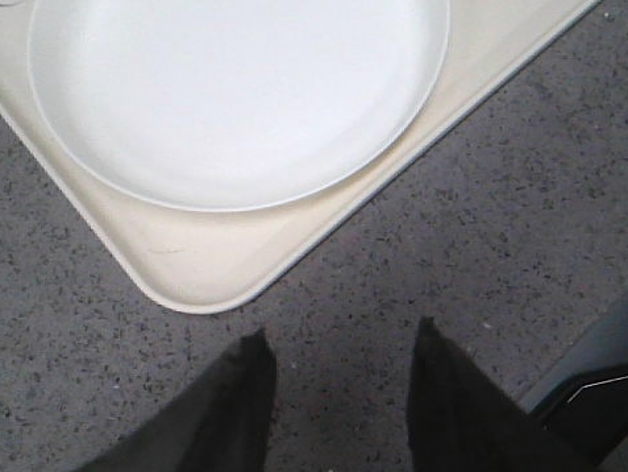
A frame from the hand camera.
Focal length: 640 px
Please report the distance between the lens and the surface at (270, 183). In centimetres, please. ~27.6 centimetres
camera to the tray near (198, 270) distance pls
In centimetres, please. ~26.8 centimetres
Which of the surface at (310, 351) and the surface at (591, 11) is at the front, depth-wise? the surface at (310, 351)
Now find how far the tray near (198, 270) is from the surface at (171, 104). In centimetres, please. ~8.1 centimetres
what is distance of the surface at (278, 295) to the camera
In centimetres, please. ~26.1 centimetres
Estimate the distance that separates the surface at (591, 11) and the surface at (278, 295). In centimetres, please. ~19.1 centimetres
